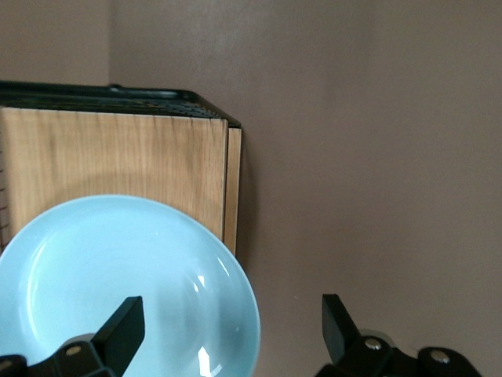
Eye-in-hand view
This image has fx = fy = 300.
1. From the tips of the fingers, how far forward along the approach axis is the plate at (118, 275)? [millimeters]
42 mm
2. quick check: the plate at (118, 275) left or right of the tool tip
left
